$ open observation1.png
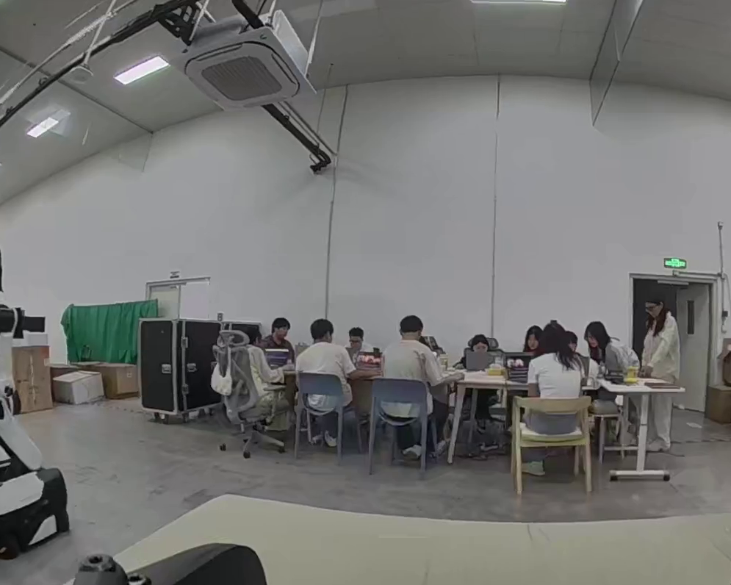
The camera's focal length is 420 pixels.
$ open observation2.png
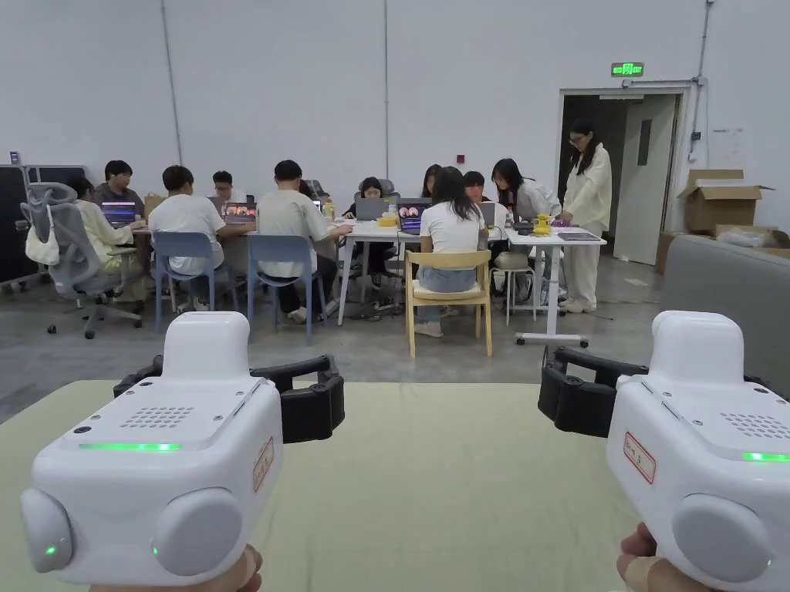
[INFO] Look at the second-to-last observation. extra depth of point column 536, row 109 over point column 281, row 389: 6.3 feet
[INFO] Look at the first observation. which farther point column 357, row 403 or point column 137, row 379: point column 137, row 379
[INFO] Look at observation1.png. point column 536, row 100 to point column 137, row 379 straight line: 27.1 feet
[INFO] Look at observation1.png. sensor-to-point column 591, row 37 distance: 15.5 feet
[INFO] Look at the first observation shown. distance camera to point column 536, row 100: 19.7 feet
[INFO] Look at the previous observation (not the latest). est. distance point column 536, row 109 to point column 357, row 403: 17.4 feet
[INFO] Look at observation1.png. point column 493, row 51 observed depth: 18.5 feet
